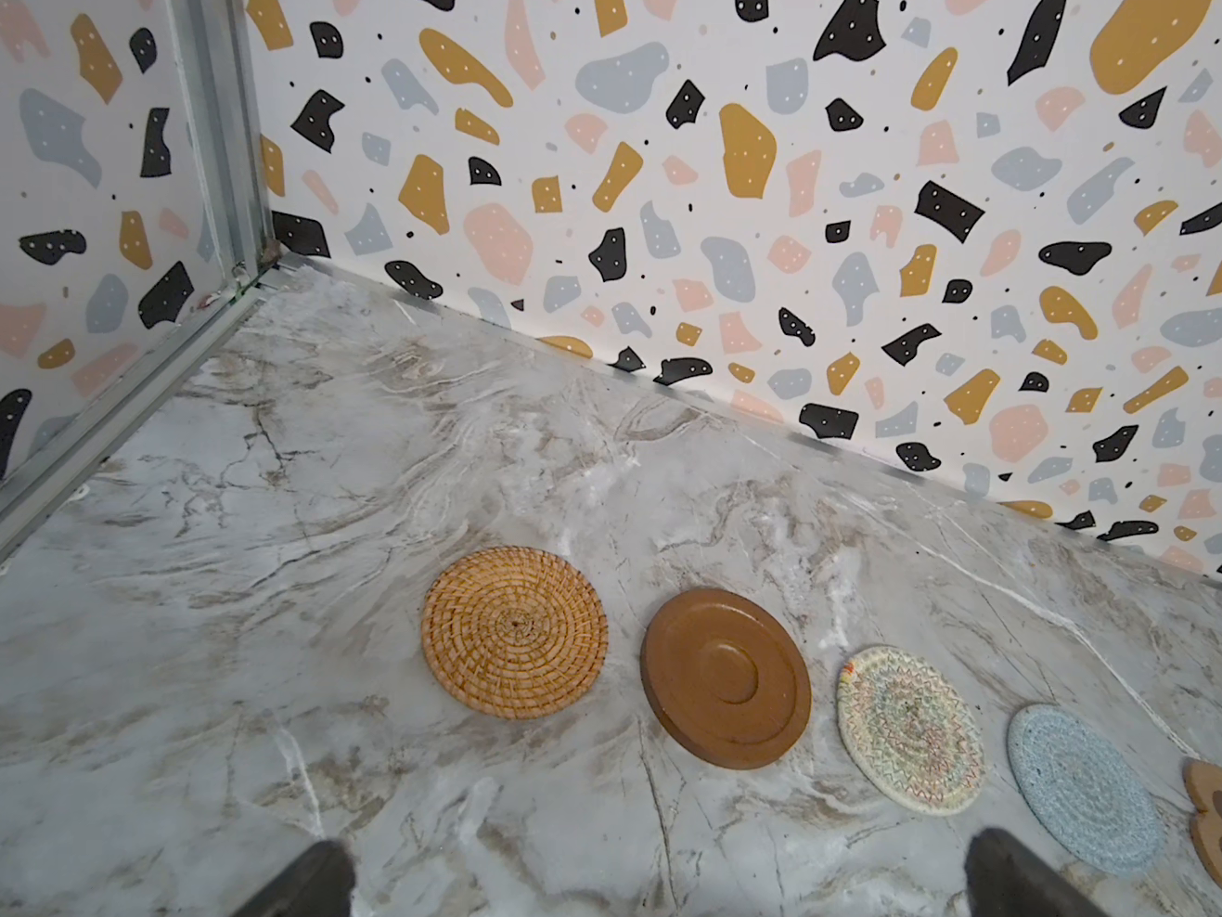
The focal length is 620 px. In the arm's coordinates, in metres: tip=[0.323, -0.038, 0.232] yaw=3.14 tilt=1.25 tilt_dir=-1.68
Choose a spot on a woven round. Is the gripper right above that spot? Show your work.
Woven round: at (514, 639)
Where the gripper would land: below the picture
Error right in the picture: about -0.011 m
Error up in the picture: about 0.176 m
Picture right, in the arm's axes = (cos(yaw), sin(yaw)) = (cos(3.14), sin(3.14)) = (-1.000, 0.002)
Picture up, in the arm's axes = (-sin(yaw), cos(yaw)) = (-0.002, -1.000)
Move = error right * picture right + error up * picture up = -0.011 * (-1.000, 0.002) + 0.176 * (-0.002, -1.000) = (0.011, -0.176) m
Goal = tip + move = (0.323, -0.038) + (0.011, -0.176) = (0.334, -0.214) m
Distance to move = sqrt(0.011^2 + (-0.176)^2) = 0.176 m
Lined up (within 0.02 m)? 0.176 >= 0.02, so no
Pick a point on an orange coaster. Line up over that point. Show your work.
Orange coaster: at (725, 674)
Where the gripper would land: below the picture
Error right in the picture: about 0.119 m
Error up in the picture: about 0.176 m
Picture right, in the arm's axes = (cos(yaw), sin(yaw)) = (cos(3.14), sin(3.14)) = (-1.000, 0.002)
Picture up, in the arm's axes = (-sin(yaw), cos(yaw)) = (-0.002, -1.000)
Move = error right * picture right + error up * picture up = 0.119 * (-1.000, 0.002) + 0.176 * (-0.002, -1.000) = (-0.119, -0.176) m
Goal = tip + move = (0.323, -0.038) + (-0.119, -0.176) = (0.204, -0.214) m
Distance to move = sqrt((-0.119)^2 + (-0.176)^2) = 0.212 m
Already lined up (within 0.02 m)? 0.212 >= 0.02, so no
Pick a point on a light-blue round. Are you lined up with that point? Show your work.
Light-blue round: at (1089, 802)
Where the gripper would land: below the picture
Error right in the picture: about 0.376 m
Error up in the picture: about 0.131 m
Picture right, in the arm's axes = (cos(yaw), sin(yaw)) = (cos(3.14), sin(3.14)) = (-1.000, 0.002)
Picture up, in the arm's axes = (-sin(yaw), cos(yaw)) = (-0.002, -1.000)
Move = error right * picture right + error up * picture up = 0.376 * (-1.000, 0.002) + 0.131 * (-0.002, -1.000) = (-0.376, -0.130) m
Goal = tip + move = (0.323, -0.038) + (-0.376, -0.130) = (-0.053, -0.168) m
Distance to move = sqrt((-0.376)^2 + (-0.130)^2) = 0.398 m
Lined up (within 0.02 m)? 0.398 >= 0.02, so no
